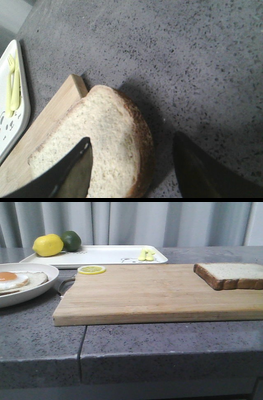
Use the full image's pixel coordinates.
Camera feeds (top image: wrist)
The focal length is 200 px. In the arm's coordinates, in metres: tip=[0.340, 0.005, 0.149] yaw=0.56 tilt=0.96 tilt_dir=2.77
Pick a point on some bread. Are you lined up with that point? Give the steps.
Bread: pixel (98, 140)
Where the gripper would land, going straight down: (177, 154)
Error right in the picture ≈ -0.050 m
Error up in the picture ≈ 0.012 m
Picture right, in the arm's axes = (cos(yaw), sin(yaw)) = (cos(0.56), sin(0.56)) = (0.847, 0.531)
Picture up, in the arm's axes = (-sin(yaw), cos(yaw)) = (-0.531, 0.847)
Move = error right * picture right + error up * picture up = -0.050 * (0.847, 0.531) + 0.012 * (-0.531, 0.847) = (-0.049, -0.016) m
Target = tip + move = (0.340, 0.005) + (-0.049, -0.016) = (0.291, -0.011) m
Distance to move = sqrt((-0.049)^2 + (-0.016)^2) = 0.052 m
Lined up (within 0.02 m)? 0.052 >= 0.02, so no
